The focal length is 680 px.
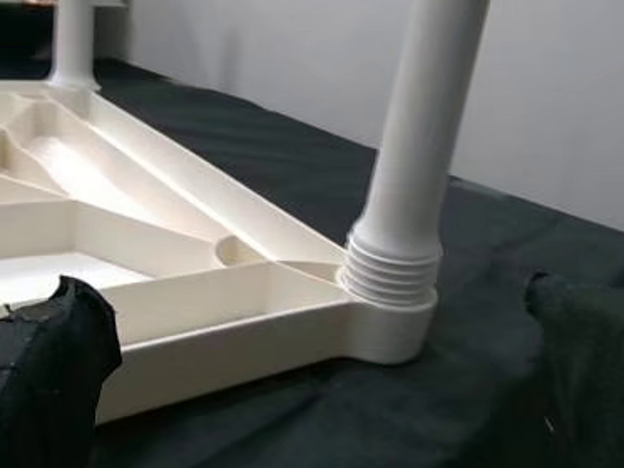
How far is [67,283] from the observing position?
0.100m

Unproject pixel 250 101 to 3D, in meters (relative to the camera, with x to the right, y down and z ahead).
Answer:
(-0.082, -0.175, 0.893)

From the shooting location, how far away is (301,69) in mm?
843

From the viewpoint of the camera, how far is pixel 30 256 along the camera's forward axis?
397mm

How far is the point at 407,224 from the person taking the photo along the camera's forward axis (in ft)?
1.112

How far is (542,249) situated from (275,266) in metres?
0.312

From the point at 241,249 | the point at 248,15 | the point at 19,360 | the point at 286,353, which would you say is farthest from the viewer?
the point at 248,15

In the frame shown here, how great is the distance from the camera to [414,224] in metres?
0.339

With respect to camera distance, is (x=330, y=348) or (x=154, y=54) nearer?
(x=330, y=348)

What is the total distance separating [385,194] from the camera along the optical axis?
33.9 centimetres

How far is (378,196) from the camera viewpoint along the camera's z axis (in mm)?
342

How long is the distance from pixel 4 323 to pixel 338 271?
0.955 ft

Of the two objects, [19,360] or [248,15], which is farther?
[248,15]

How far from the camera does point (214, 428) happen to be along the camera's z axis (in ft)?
0.934

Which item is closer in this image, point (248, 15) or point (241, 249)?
point (241, 249)

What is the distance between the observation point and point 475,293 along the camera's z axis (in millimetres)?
469

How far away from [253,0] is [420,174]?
601 millimetres

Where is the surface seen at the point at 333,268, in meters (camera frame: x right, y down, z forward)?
(0.012, 0.019, 0.378)

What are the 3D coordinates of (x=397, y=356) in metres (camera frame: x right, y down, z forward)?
(0.043, 0.063, 0.352)

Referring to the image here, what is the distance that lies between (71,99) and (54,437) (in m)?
0.642

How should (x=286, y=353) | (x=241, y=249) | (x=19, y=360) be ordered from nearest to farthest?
(x=19, y=360) < (x=286, y=353) < (x=241, y=249)

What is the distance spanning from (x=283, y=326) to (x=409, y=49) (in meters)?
0.142

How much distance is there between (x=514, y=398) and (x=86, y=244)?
0.259 meters
